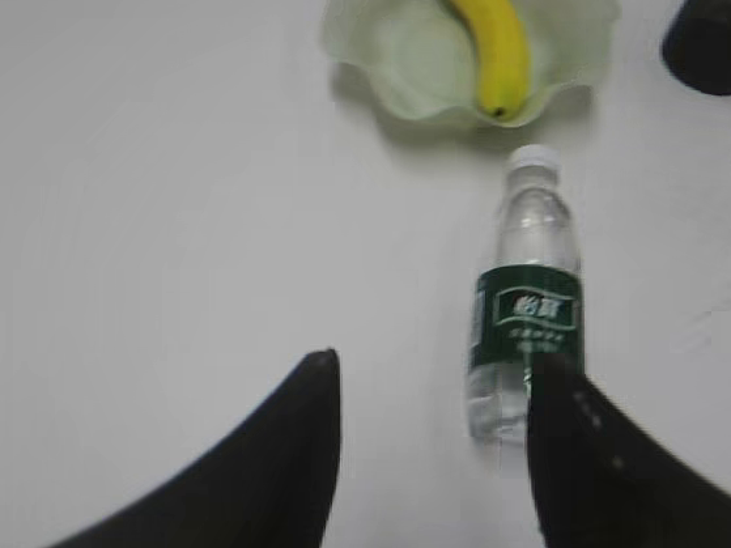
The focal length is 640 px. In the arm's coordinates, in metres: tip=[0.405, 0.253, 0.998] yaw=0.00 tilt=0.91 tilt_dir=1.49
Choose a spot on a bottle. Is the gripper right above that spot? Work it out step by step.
Bottle: pixel (527, 306)
Spot straight below the gripper: (374, 530)
Gap right in the picture ≈ 0.070 m
Gap up in the picture ≈ 0.097 m
Picture right, in the arm's axes = (cos(yaw), sin(yaw)) = (cos(0.00), sin(0.00)) = (1.000, 0.000)
Picture up, in the arm's axes = (-sin(yaw), cos(yaw)) = (0.000, 1.000)
Move = gap right × picture right + gap up × picture up = 0.070 × (1.000, 0.000) + 0.097 × (0.000, 1.000) = (0.070, 0.097) m
Goal = tip + move = (0.405, 0.253) + (0.070, 0.097) = (0.475, 0.350) m
Length of the move = √(0.070² + 0.097²) = 0.120 m
Lined up (within 0.02 m)? 0.120 ≥ 0.02, so no
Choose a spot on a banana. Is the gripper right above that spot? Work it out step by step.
Banana: pixel (480, 0)
Spot straight below the gripper: (374, 530)
Gap right in the picture ≈ 0.062 m
Gap up in the picture ≈ 0.354 m
Picture right, in the arm's axes = (cos(yaw), sin(yaw)) = (cos(0.00), sin(0.00)) = (1.000, 0.000)
Picture up, in the arm's axes = (-sin(yaw), cos(yaw)) = (0.000, 1.000)
Move = gap right × picture right + gap up × picture up = 0.062 × (1.000, 0.000) + 0.354 × (0.000, 1.000) = (0.062, 0.354) m
Goal = tip + move = (0.405, 0.253) + (0.062, 0.354) = (0.467, 0.607) m
Length of the move = √(0.062² + 0.354²) = 0.359 m
Lined up (within 0.02 m)? 0.359 ≥ 0.02, so no
